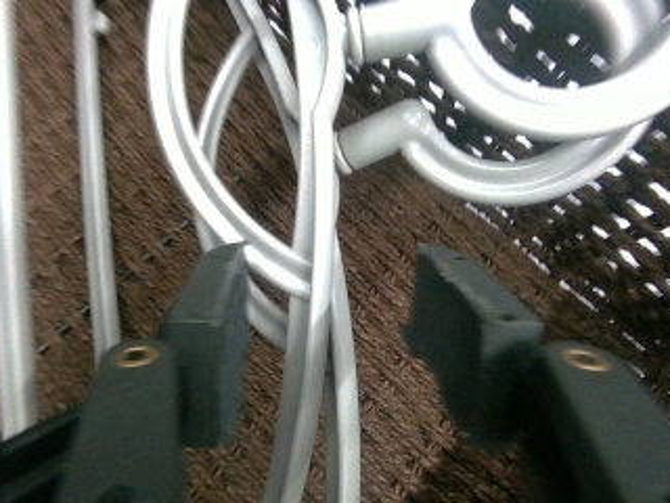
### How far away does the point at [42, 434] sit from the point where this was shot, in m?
0.058

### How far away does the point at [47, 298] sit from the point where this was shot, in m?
0.178

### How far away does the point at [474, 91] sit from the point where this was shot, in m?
0.114

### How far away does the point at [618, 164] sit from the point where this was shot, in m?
0.156

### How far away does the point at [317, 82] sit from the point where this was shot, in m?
0.120

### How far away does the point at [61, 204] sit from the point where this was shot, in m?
0.189

